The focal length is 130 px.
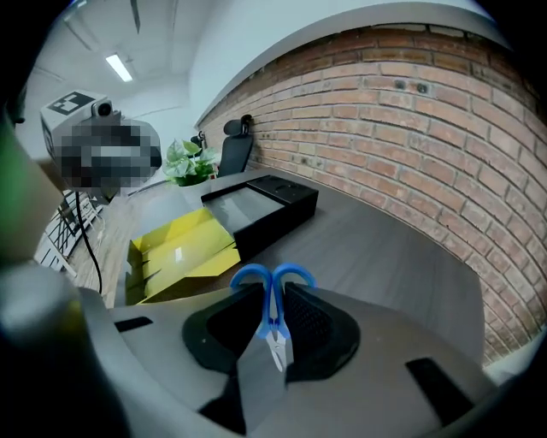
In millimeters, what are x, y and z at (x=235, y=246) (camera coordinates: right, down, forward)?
(-62, 46, 215)

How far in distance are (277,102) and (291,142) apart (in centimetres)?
27.1

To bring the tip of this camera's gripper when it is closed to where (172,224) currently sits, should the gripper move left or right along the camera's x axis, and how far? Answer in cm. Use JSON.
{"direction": "left", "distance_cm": 23.9}

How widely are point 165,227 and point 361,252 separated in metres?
0.462

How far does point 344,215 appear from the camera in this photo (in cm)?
37.5

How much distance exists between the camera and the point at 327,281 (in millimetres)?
207

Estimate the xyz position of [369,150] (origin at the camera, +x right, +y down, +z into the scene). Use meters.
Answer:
(0.344, -0.246, 0.363)

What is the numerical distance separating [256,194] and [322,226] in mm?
197

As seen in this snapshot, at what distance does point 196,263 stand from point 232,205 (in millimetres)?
153

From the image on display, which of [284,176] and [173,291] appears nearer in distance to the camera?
[173,291]

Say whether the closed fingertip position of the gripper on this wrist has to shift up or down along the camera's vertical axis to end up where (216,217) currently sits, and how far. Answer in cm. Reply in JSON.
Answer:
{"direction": "up", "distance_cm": 5.8}

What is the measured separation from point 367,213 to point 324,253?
26.2cm

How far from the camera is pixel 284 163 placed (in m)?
0.759

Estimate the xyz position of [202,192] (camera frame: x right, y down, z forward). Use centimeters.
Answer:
(-21.6, -8.3, 36.9)

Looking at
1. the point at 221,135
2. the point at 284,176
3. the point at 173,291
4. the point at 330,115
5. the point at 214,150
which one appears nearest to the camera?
the point at 173,291

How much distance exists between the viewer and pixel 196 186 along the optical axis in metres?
0.344

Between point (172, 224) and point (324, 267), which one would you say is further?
point (172, 224)

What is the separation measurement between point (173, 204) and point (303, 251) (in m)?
0.517

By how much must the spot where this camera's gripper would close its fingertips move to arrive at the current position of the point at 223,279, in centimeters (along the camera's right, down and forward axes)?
(-7.8, 5.1, 10.2)

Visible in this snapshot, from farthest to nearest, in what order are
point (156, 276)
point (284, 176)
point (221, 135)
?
1. point (221, 135)
2. point (284, 176)
3. point (156, 276)

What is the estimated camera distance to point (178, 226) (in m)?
0.287

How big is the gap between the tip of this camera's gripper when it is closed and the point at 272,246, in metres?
0.169

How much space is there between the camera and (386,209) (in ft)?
1.260

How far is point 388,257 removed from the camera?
9.27 inches

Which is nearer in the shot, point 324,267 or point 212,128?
point 324,267

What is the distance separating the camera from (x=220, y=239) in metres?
0.282

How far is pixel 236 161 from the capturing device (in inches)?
36.43
